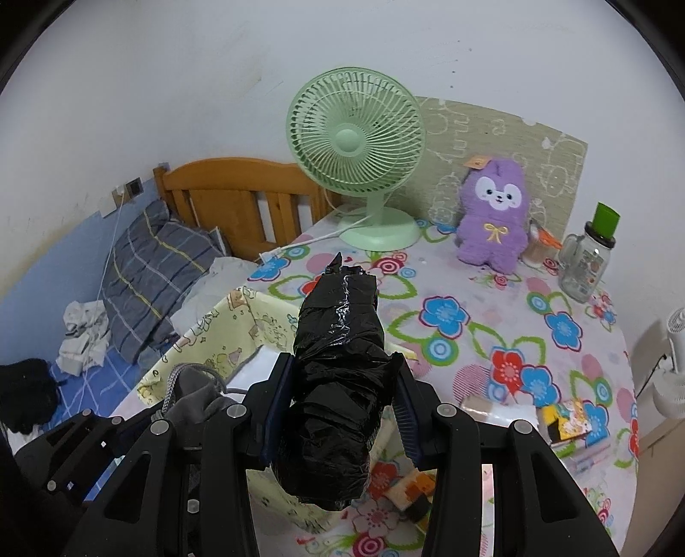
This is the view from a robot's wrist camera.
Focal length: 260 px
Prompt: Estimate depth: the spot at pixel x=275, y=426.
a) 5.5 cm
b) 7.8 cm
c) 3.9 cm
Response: b) 7.8 cm

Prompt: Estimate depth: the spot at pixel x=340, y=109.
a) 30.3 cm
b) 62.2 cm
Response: a) 30.3 cm

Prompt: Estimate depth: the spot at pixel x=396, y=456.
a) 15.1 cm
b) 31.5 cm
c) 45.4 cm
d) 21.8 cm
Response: d) 21.8 cm

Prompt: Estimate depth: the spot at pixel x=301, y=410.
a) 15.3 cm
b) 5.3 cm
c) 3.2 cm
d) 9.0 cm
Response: d) 9.0 cm

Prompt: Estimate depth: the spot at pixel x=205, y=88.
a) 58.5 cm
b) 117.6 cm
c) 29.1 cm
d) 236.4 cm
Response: a) 58.5 cm

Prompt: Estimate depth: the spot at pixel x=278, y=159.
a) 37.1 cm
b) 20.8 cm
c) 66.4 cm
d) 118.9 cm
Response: c) 66.4 cm

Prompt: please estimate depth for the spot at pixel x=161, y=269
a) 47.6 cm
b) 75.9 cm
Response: b) 75.9 cm

